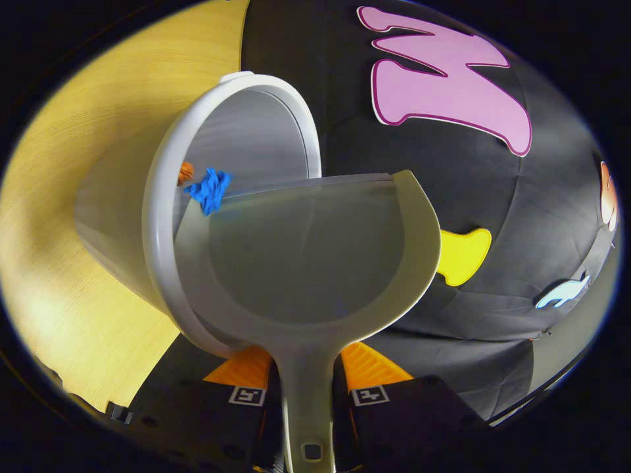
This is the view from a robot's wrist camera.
Figure out whether the pale dustpan @ 312,262 or the spot at pixel 152,265 is nearer the camera.
the spot at pixel 152,265

In this photo, does the white garbage bin @ 161,217 lie less than 12 centimetres from the point the shot was taken from?
yes

Of the spot at pixel 214,293 and the spot at pixel 353,180, which sits deeper in the scene?
the spot at pixel 353,180

